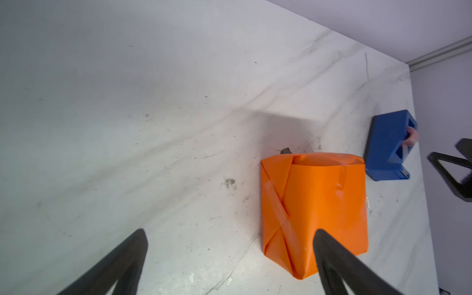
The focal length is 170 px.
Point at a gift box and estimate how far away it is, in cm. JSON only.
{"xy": [313, 185], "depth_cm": 20.2}
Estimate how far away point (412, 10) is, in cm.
37.6
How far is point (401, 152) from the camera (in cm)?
37.4
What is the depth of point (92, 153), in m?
0.18
